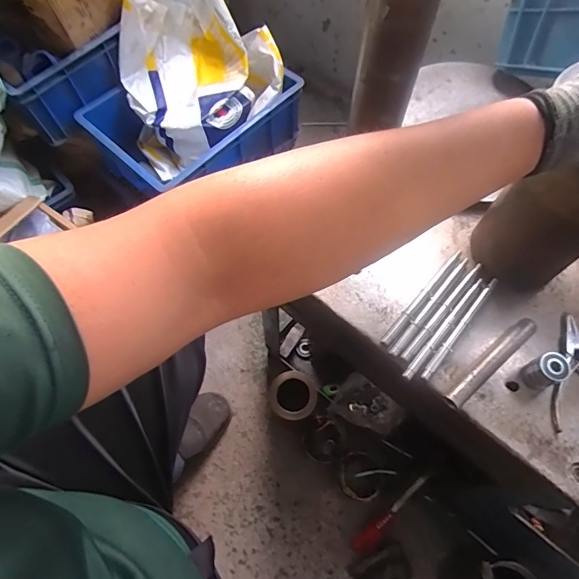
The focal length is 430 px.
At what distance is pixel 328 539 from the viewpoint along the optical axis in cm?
80.4

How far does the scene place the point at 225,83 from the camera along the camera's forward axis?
0.916m

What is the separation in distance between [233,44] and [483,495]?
1.016m

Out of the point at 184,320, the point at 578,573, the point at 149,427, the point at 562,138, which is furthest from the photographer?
the point at 578,573

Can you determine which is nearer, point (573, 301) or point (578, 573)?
point (573, 301)

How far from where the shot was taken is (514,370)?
1.624ft

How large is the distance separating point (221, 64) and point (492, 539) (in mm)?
1071

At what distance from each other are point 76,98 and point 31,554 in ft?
2.850

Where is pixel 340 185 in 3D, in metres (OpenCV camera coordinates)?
(0.031, -0.063, 0.261)

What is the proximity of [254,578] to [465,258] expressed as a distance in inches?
26.58

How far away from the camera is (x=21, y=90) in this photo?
0.783 metres

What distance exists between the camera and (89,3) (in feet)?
2.606

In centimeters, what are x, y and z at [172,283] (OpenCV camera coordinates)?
(-6.5, -0.4, 24.1)

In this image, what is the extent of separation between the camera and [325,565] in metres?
0.787

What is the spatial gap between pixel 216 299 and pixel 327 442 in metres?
0.682

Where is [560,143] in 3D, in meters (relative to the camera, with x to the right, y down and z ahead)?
(0.189, -0.102, 0.300)

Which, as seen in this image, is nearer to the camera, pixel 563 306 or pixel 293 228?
pixel 293 228

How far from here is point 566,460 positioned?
0.455 metres

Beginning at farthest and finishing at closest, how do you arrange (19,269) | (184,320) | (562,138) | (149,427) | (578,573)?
(578,573) > (149,427) > (562,138) > (184,320) > (19,269)

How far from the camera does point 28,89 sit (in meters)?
0.791

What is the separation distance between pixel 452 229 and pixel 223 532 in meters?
0.679

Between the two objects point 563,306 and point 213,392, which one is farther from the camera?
point 213,392

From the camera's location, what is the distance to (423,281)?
1.749 feet
